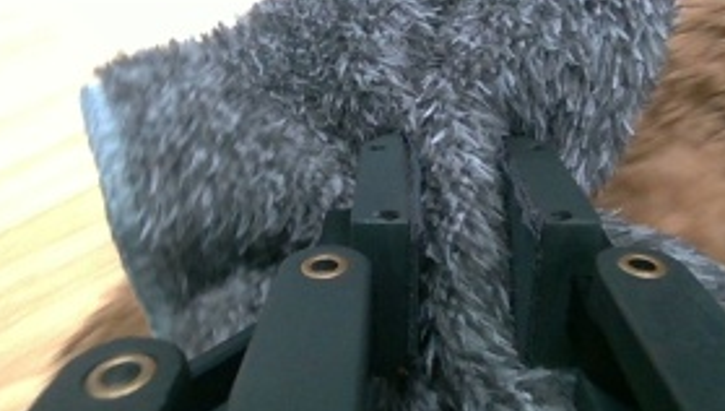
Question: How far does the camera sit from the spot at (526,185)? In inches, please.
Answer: 3.5 inches

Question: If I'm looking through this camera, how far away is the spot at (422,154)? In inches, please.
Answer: 4.1 inches

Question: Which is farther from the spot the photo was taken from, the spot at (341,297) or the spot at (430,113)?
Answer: the spot at (430,113)

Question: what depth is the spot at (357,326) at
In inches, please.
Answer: 2.6 inches

